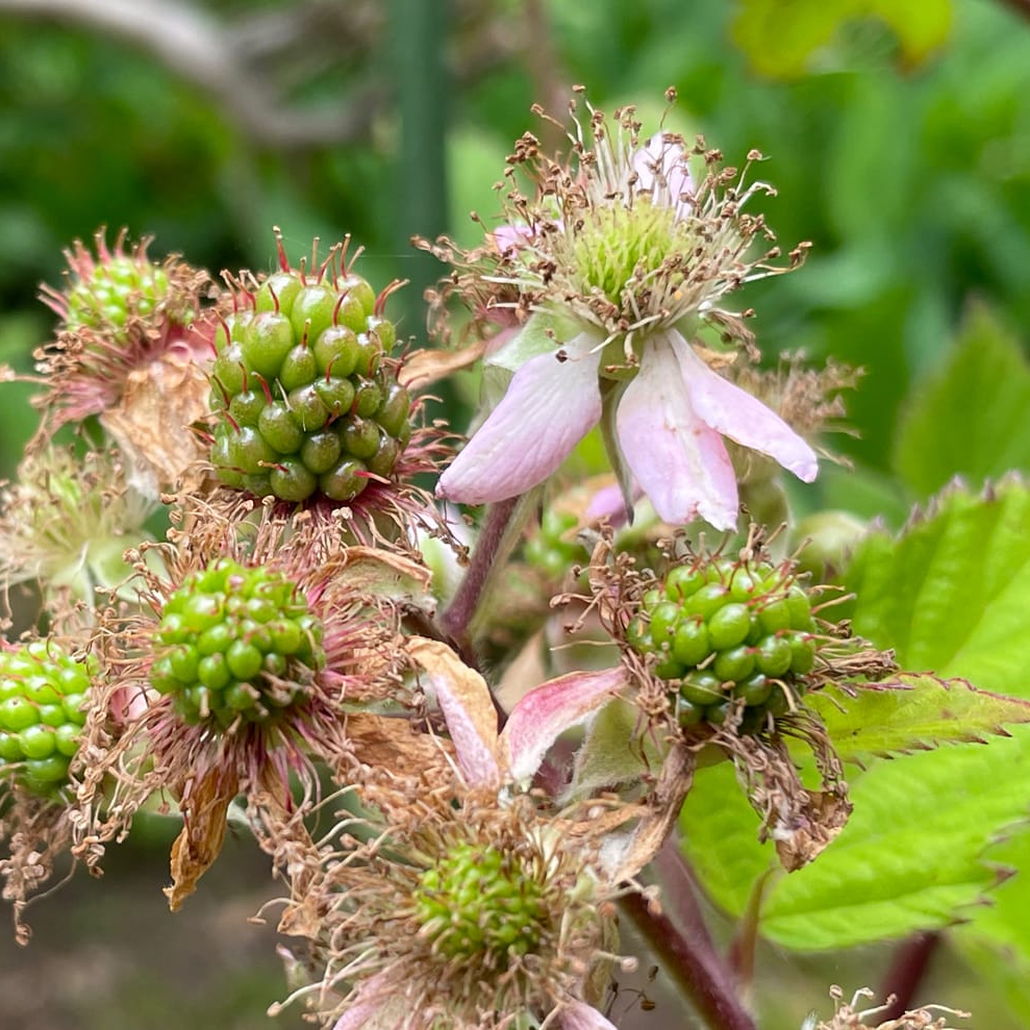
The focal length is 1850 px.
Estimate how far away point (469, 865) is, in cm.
11.7
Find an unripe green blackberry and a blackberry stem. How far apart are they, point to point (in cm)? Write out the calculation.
Unripe green blackberry: pixel (307, 391), depth ≈ 11.8 cm
Blackberry stem: pixel (484, 567), depth ≈ 12.1 cm
Offset across the image ≈ 1.6 cm
Depth offset = 12.1 - 11.8 = 0.3 cm
Distance = √(offset across the image² + depth offset²) = √(1.6² + 0.3²) = 1.6 cm
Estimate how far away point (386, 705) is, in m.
0.120
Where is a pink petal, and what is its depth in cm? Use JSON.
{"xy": [674, 446], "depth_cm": 11.7}
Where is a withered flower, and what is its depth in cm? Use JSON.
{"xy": [622, 322], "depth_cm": 12.4}
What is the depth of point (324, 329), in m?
0.121
